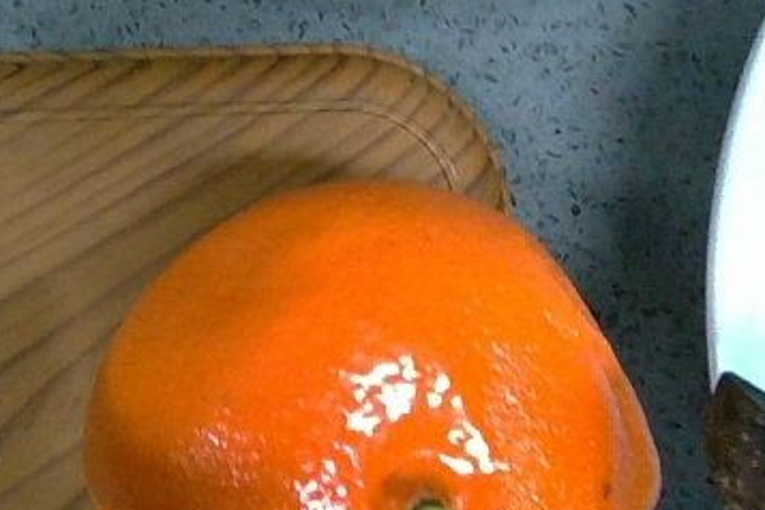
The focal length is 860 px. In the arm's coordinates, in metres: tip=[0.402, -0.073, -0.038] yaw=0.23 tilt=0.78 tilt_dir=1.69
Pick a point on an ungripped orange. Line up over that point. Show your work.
Ungripped orange: pixel (369, 459)
Going straight down, the gripper lands at: (346, 401)
Error right in the picture ≈ 0.000 m
Error up in the picture ≈ -0.007 m
Picture right, in the arm's axes = (cos(yaw), sin(yaw)) = (cos(0.23), sin(0.23)) = (0.974, 0.228)
Picture up, in the arm's axes = (-sin(yaw), cos(yaw)) = (-0.228, 0.974)
Move = error right × picture right + error up × picture up = 0.000 × (0.974, 0.228) + (-0.007) × (-0.228, 0.974) = (0.002, -0.007) m
New position = tip + move = (0.402, -0.073) + (0.002, -0.007) = (0.404, -0.080) m
Length of the move = √(0.002² + (-0.007)²) = 0.007 m
Lined up already (within 0.02 m)? 0.007 < 0.02, so yes
